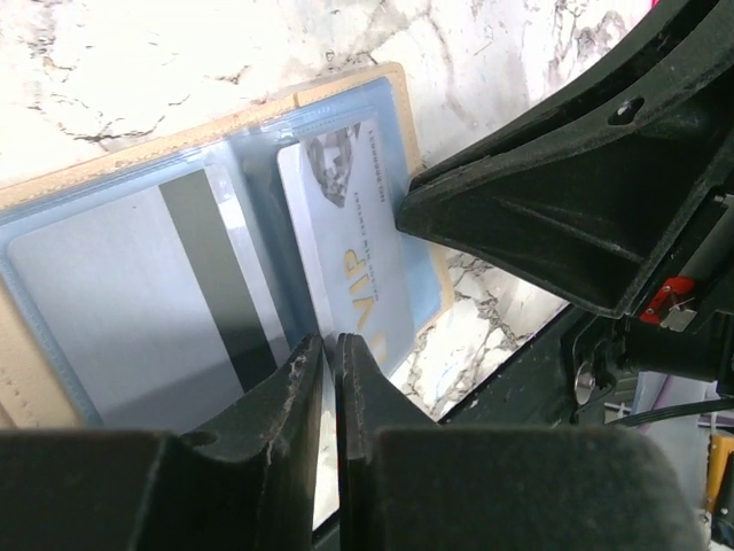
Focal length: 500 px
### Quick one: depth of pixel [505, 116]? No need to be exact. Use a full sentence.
The distance from the camera to pixel [505, 116] is 0.25 m.

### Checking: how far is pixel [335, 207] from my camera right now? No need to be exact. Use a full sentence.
The distance from the camera to pixel [335, 207] is 0.16 m.

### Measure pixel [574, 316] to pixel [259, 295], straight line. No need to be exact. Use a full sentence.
The distance separating pixel [574, 316] and pixel [259, 295] is roughly 0.25 m.

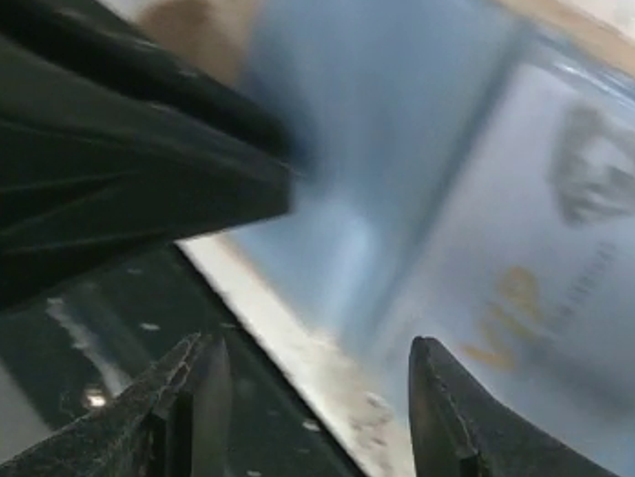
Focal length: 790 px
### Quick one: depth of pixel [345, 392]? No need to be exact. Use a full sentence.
The distance from the camera to pixel [345, 392] is 0.22 m.

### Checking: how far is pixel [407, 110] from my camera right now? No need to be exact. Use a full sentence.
The distance from the camera to pixel [407, 110] is 0.18 m.

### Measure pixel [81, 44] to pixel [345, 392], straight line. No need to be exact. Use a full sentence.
The distance separating pixel [81, 44] and pixel [345, 392] is roughly 0.11 m.

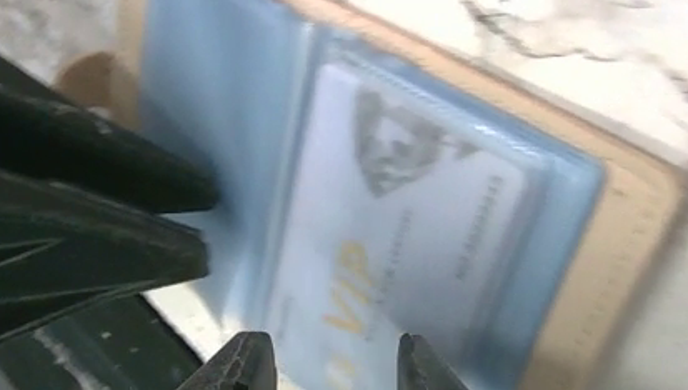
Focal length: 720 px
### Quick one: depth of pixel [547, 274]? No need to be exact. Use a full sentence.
The distance from the camera to pixel [547, 274] is 0.15 m.

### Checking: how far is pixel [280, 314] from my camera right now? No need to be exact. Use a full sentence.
The distance from the camera to pixel [280, 314] is 0.20 m.

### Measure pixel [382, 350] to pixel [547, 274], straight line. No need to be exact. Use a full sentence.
The distance separating pixel [382, 350] and pixel [547, 274] is roughly 0.05 m.

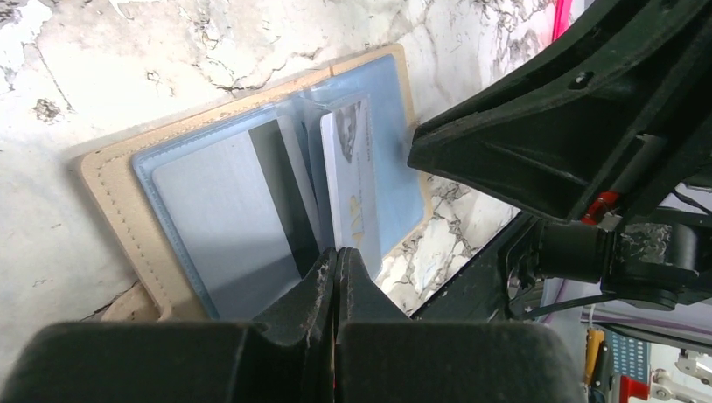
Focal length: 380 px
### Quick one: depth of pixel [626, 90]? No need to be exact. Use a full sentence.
The distance from the camera to pixel [626, 90] is 0.14 m.

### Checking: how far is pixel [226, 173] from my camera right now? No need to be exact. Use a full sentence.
The distance from the camera to pixel [226, 173] is 0.13 m.

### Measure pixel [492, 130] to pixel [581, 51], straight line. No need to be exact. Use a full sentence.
The distance separating pixel [492, 130] and pixel [581, 51] is roughly 0.05 m.

